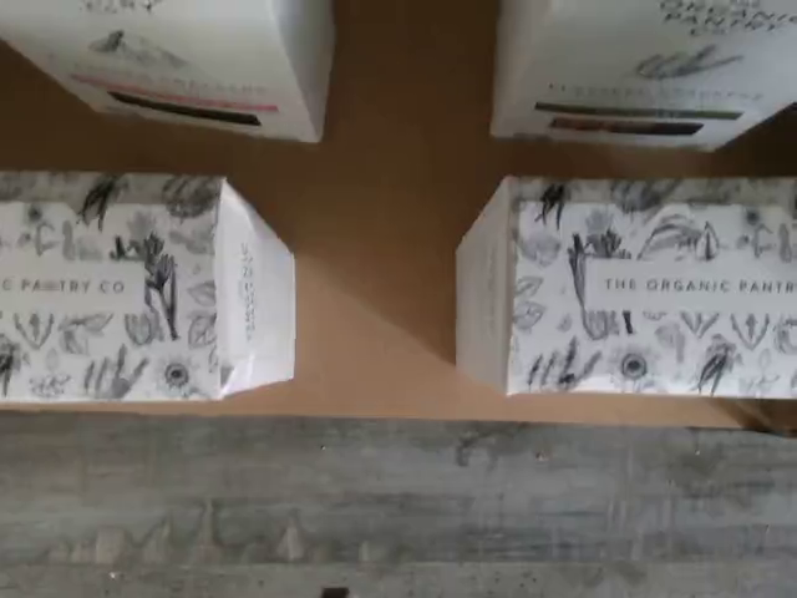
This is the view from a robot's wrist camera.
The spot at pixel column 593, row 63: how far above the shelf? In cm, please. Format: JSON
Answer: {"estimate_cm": 10.4}
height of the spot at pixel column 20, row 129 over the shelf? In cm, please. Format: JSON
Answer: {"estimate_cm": 0.0}
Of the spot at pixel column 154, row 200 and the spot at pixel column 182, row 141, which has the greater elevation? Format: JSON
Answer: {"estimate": "spot at pixel column 154, row 200"}
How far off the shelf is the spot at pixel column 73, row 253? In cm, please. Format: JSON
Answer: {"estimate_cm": 18.5}
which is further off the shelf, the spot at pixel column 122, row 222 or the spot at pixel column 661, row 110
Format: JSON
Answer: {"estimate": "spot at pixel column 122, row 222"}
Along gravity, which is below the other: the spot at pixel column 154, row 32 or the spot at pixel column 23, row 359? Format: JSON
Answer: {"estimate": "spot at pixel column 154, row 32"}
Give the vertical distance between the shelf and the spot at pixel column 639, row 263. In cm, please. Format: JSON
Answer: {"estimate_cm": 18.6}
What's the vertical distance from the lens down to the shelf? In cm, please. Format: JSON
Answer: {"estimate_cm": 39.7}
